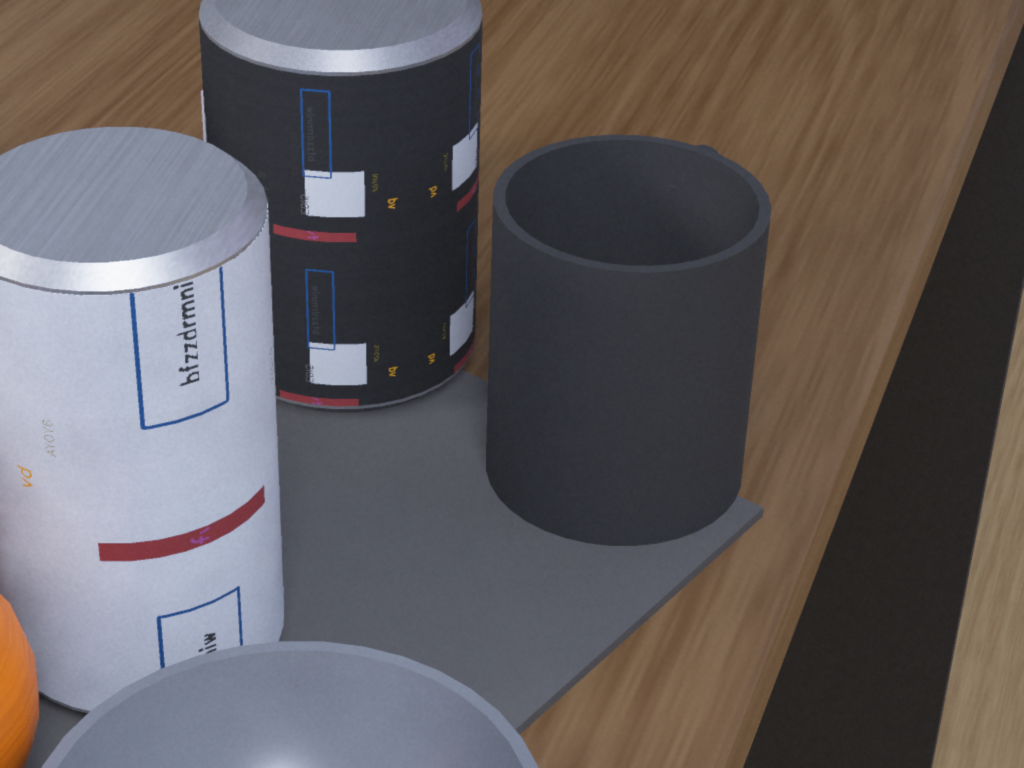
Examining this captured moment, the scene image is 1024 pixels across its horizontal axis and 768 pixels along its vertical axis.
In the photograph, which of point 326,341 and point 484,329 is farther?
point 484,329

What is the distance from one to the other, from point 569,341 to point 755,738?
35.46 inches

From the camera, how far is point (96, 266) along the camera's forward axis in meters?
0.428

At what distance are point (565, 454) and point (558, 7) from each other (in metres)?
0.332

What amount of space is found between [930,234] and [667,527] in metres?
0.194

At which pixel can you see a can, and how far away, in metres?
(357, 184), 0.555 metres

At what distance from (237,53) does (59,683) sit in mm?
164

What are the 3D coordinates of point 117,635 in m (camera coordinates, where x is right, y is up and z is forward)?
(-0.087, -0.055, 0.477)

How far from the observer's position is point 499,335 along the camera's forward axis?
1.784ft

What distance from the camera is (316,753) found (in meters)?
0.472

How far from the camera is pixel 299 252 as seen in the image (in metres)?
0.567

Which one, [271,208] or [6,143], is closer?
[271,208]

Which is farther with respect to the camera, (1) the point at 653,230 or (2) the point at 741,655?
(1) the point at 653,230

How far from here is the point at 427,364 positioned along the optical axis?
0.596 meters

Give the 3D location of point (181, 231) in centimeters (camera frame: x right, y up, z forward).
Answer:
(-6.7, 3.1, 43.9)

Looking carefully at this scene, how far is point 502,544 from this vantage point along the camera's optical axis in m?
0.553

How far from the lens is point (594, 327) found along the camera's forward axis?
518 millimetres

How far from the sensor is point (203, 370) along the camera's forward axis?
447mm
